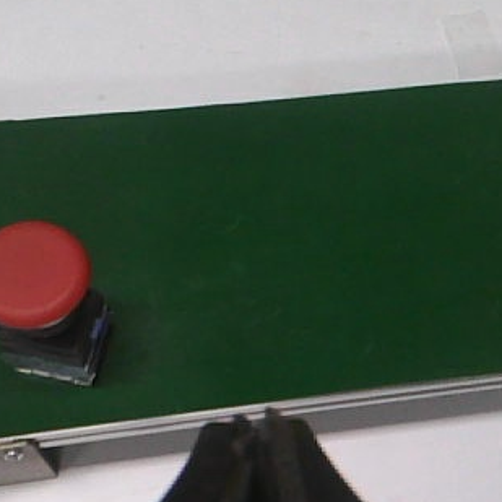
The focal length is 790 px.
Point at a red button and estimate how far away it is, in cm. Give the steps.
Location: (30, 268)
Edge pixels: (30, 221), (30, 328)
Span in pixels = 328 − 221 = 107 px
True span ≈ 3.9 cm
Depth = focal length × true span ÷ span in pixels = 790 × 3.9 ÷ 107 = 28.8 cm
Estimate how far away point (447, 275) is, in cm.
34.4
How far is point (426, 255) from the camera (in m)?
0.347
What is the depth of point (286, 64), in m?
0.470
